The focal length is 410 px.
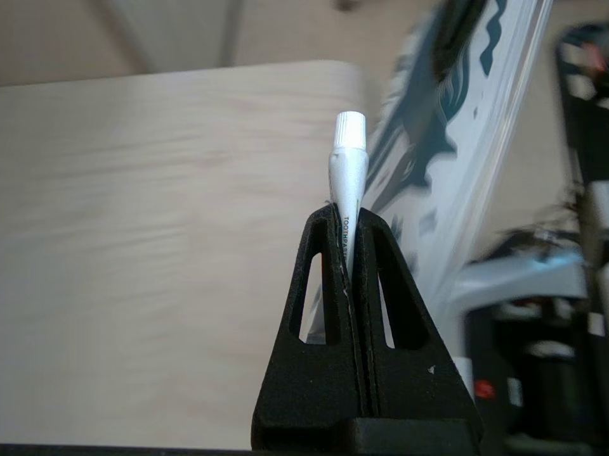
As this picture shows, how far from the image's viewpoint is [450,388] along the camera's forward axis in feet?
0.233

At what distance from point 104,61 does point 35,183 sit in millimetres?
111

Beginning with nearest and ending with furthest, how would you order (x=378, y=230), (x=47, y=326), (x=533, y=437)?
1. (x=378, y=230)
2. (x=47, y=326)
3. (x=533, y=437)

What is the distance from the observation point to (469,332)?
70.1 cm

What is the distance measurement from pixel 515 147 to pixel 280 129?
3.265 feet

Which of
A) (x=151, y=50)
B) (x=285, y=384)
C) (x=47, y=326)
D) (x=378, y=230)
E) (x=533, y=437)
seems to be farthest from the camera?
(x=533, y=437)

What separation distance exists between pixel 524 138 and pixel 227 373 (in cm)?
112.9

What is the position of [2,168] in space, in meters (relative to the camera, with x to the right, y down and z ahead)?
(-0.236, -0.046, 0.325)

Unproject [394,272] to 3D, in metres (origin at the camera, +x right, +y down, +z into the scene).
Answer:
(0.022, 0.011, 0.099)

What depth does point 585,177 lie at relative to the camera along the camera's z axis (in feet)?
1.364

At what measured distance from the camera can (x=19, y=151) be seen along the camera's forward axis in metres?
0.329

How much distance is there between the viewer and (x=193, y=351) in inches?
9.58

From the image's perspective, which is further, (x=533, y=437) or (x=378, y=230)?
(x=533, y=437)

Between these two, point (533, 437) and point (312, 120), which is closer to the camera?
point (312, 120)

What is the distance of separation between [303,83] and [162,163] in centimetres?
12.2

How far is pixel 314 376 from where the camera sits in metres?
0.071

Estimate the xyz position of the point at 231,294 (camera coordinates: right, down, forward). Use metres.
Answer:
(-0.045, 0.041, 0.255)

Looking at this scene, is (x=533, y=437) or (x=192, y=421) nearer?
(x=192, y=421)

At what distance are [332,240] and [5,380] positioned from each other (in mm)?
256

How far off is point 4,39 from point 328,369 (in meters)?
0.377

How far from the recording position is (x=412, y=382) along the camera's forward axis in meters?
0.072

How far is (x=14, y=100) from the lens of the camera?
0.354m

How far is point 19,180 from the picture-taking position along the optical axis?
317 millimetres
